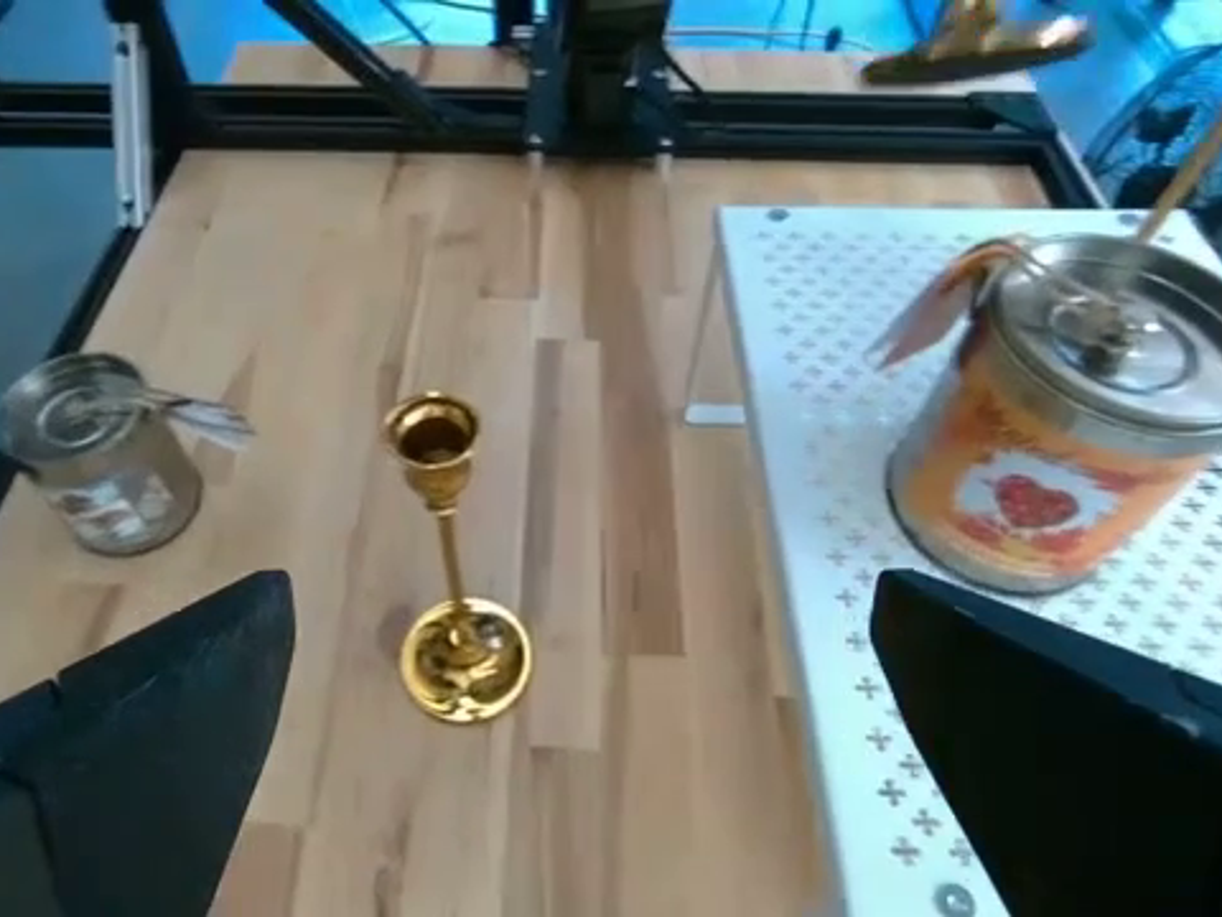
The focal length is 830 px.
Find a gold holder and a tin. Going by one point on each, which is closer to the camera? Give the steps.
Gold holder: at (464, 650), depth ≈ 41.1 cm
Tin: at (1093, 398), depth ≈ 21.5 cm
Comparison: 21.5 < 41.1
Closer: tin
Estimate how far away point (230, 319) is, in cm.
58.9
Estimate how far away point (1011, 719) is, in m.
0.082
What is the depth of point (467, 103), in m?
0.731
